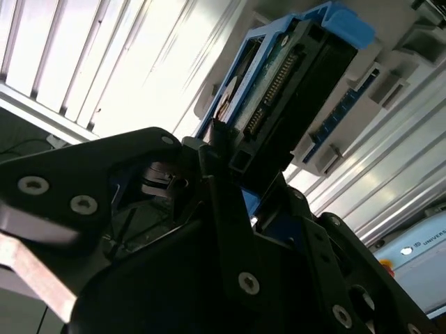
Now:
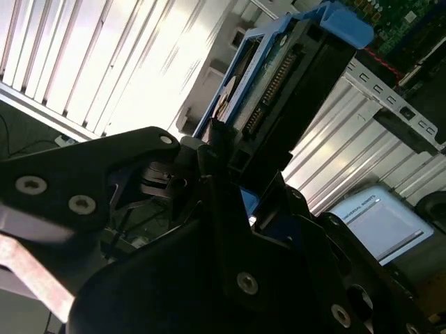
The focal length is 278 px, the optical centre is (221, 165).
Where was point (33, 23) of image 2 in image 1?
out of view
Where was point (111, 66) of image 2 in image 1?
[99, 21]
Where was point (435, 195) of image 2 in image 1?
out of view
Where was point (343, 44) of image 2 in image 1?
on the gripper
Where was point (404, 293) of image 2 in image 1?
on the gripper
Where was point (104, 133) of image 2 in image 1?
[91, 124]
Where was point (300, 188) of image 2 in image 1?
[361, 201]
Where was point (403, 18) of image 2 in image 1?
out of view
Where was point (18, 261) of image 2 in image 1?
on the gripper
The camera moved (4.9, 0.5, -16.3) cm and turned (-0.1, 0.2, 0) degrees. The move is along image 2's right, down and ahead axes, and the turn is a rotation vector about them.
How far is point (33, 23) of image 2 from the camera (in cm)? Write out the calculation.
In image 1: out of view, so can't triangulate
Depth ≈ 44.6 cm
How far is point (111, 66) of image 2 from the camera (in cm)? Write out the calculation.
In image 1: (99, 21)
Lens distortion: small
Corrected for the turn = (99, 21) rotated by (0.1, -0.2, 0) degrees = (98, 20)
Parallax in y = 20 - 66 = -46 px
Pixels from centre = 20 - 165 = -145 px
Depth = (focal length × move down - pixels from centre × move ahead) / parallax = (278 × 0.5 - (-145) × (-16.3)) / (-46) = (139 - 2363.5) / (-46) = -2224.5 / (-46) = 48.4 cm
